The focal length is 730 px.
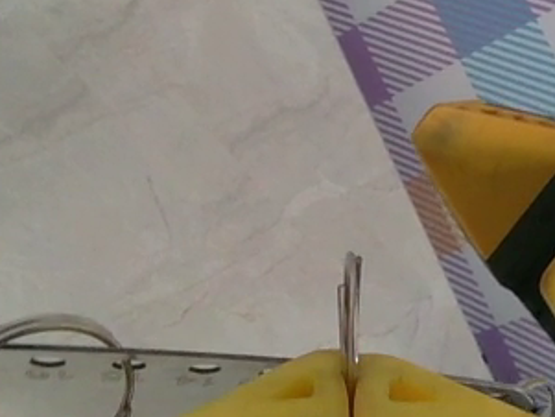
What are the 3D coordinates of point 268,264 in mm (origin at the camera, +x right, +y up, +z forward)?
(-5, -38, 516)

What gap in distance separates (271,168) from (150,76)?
118mm

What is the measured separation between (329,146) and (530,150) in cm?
37.5

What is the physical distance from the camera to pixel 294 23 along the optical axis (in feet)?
2.138

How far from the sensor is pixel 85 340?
1.315 ft

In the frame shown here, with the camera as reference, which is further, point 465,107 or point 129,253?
point 129,253

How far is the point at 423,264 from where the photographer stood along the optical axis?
66.2 cm

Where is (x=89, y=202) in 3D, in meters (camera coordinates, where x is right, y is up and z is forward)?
(-0.106, 0.005, 0.427)

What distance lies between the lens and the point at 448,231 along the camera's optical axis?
75.6 cm

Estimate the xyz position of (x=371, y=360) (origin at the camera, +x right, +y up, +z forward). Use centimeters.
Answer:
(1.1, -1.8, 8.8)

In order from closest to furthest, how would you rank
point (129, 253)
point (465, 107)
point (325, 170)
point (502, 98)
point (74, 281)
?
1. point (465, 107)
2. point (74, 281)
3. point (129, 253)
4. point (325, 170)
5. point (502, 98)

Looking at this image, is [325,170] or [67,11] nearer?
[67,11]

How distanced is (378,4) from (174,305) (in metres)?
0.444

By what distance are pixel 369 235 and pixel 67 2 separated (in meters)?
0.305

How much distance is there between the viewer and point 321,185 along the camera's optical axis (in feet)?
1.954

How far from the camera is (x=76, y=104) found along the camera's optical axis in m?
0.443

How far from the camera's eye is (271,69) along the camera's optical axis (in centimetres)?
60.2

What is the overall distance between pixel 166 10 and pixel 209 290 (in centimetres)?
21.0

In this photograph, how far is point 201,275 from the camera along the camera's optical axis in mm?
469

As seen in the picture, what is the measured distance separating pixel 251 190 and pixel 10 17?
7.78 inches

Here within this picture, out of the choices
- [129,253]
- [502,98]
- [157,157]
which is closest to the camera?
[129,253]

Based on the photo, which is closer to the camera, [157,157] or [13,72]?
[13,72]

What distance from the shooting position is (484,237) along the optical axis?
0.863ft
